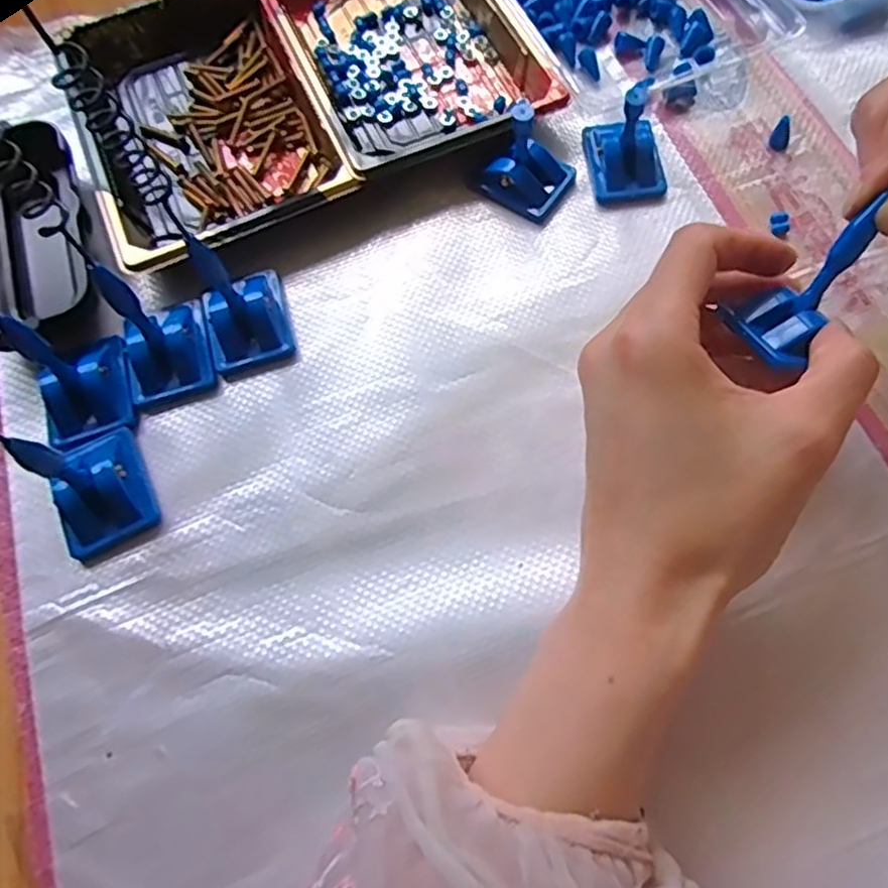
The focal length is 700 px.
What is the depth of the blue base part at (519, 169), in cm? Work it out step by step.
Edge pixels: (532, 107), (485, 197)
Physical size ≈ 4.7 cm
Apparent size = √((532 - 485)² + (197 - 107)²) = 102 px
Distance from the camera = focal length × physical size / apparent size = 700 × 4.7 / 102 = 32.3 cm
